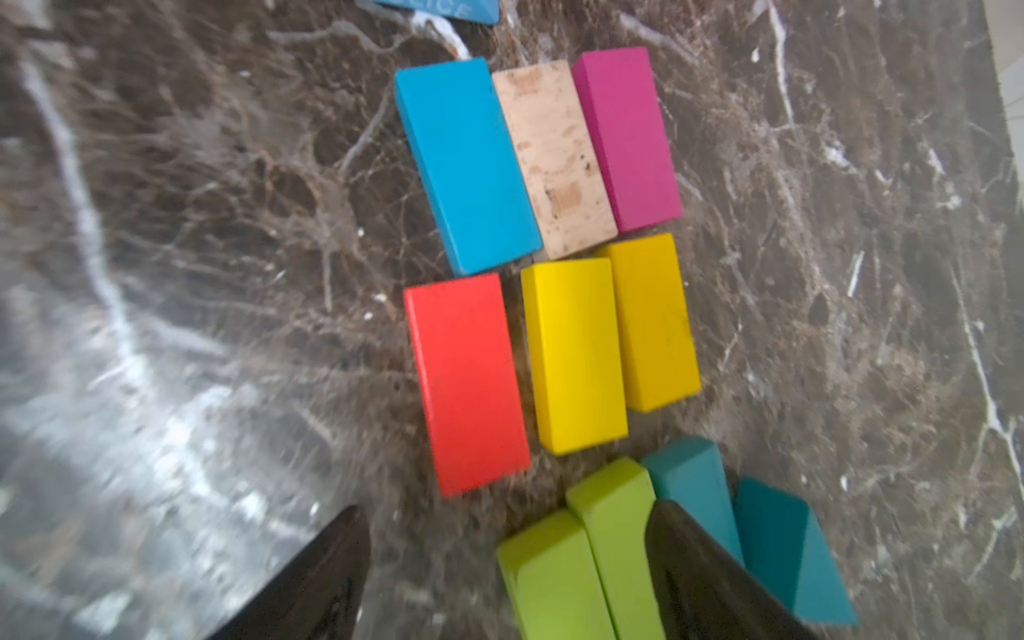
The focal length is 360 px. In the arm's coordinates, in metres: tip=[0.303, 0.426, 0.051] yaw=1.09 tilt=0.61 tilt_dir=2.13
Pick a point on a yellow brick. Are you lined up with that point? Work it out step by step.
Yellow brick: at (573, 355)
Where the gripper would land if it went straight down: (492, 492)
Gap right in the image ≈ 0.028 m
Gap up in the image ≈ 0.041 m
Image right, in the arm's axes = (cos(yaw), sin(yaw)) = (cos(1.09), sin(1.09)) = (0.462, 0.887)
Image up, in the arm's axes = (-sin(yaw), cos(yaw)) = (-0.887, 0.462)
Move = gap right · image right + gap up · image up = 0.028 · (0.462, 0.887) + 0.041 · (-0.887, 0.462) = (-0.023, 0.044) m
Goal = tip + move = (0.303, 0.426) + (-0.023, 0.044) = (0.280, 0.470) m
Length of the move = √((-0.023)² + 0.044²) = 0.050 m
Lined up (within 0.02 m)? 0.050 ≥ 0.02, so no
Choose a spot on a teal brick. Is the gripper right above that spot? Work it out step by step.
Teal brick: at (686, 481)
Where the gripper would land if it went straight down: (492, 492)
Gap right in the image ≈ 0.077 m
Gap up in the image ≈ -0.006 m, ignoring height (the point only appears above the landing spot because of the viewpoint)
Image right, in the arm's axes = (cos(yaw), sin(yaw)) = (cos(1.09), sin(1.09)) = (0.462, 0.887)
Image up, in the arm's axes = (-sin(yaw), cos(yaw)) = (-0.887, 0.462)
Move = gap right · image right + gap up · image up = 0.077 · (0.462, 0.887) + (-0.006) · (-0.887, 0.462) = (0.041, 0.066) m
Goal = tip + move = (0.303, 0.426) + (0.041, 0.066) = (0.344, 0.492) m
Length of the move = √(0.041² + 0.066²) = 0.078 m
Lined up (within 0.02 m)? 0.078 ≥ 0.02, so no
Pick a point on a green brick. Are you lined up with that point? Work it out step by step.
Green brick: at (613, 527)
Where the gripper would land if it went straight down: (492, 492)
Gap right in the image ≈ 0.045 m
Gap up in the image ≈ -0.016 m
Image right, in the arm's axes = (cos(yaw), sin(yaw)) = (cos(1.09), sin(1.09)) = (0.462, 0.887)
Image up, in the arm's axes = (-sin(yaw), cos(yaw)) = (-0.887, 0.462)
Move = gap right · image right + gap up · image up = 0.045 · (0.462, 0.887) + (-0.016) · (-0.887, 0.462) = (0.035, 0.033) m
Goal = tip + move = (0.303, 0.426) + (0.035, 0.033) = (0.338, 0.459) m
Length of the move = √(0.035² + 0.033²) = 0.048 m
Lined up (within 0.02 m)? 0.048 ≥ 0.02, so no
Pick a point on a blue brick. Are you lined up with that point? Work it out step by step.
Blue brick: at (465, 167)
Where the gripper would land if it went straight down: (492, 492)
Gap right in the image ≈ -0.010 m
Gap up in the image ≈ 0.095 m
Image right, in the arm's axes = (cos(yaw), sin(yaw)) = (cos(1.09), sin(1.09)) = (0.462, 0.887)
Image up, in the arm's axes = (-sin(yaw), cos(yaw)) = (-0.887, 0.462)
Move = gap right · image right + gap up · image up = -0.010 · (0.462, 0.887) + 0.095 · (-0.887, 0.462) = (-0.089, 0.035) m
Goal = tip + move = (0.303, 0.426) + (-0.089, 0.035) = (0.214, 0.461) m
Length of the move = √((-0.089)² + 0.035²) = 0.096 m
Lined up (within 0.02 m)? 0.096 ≥ 0.02, so no
